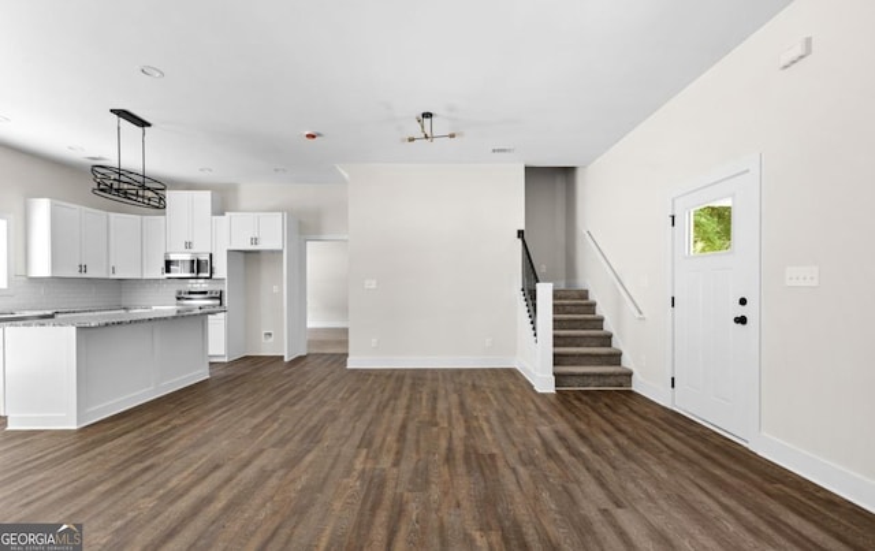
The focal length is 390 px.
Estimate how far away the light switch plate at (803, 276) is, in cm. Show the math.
Endpoints: (784, 276), (819, 276)
Physical size ≈ 23.3 cm
Size in pixels = 819 - 784 = 35 px
Depth = focal length * physical size / size in pixels = 390 * 23.3 / 35 = 259.6 cm
